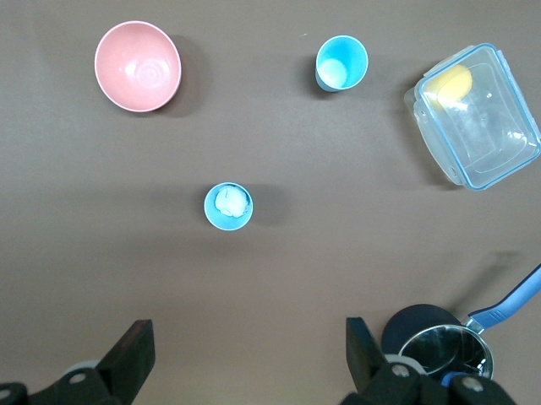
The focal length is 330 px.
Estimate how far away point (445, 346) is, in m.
0.601
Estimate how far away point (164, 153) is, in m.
0.581
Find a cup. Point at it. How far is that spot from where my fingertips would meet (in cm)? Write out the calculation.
Where the fingertips would meet: pixel (251, 322), depth ~ 16.4 cm
Cup: pixel (342, 56), depth ~ 53.9 cm
Forward = object depth - fingertip depth = 53.9 - 16.4 = 37.5 cm
Right of the fingertips ~ 12.7 cm
Down from the fingertips ~ -30.4 cm
Total distance = sqrt(forward**2 + right**2 + down**2) = sqrt(37.5**2 + 12.7**2 + (-30.4)**2) = 49.9 cm
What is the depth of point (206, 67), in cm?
55.7
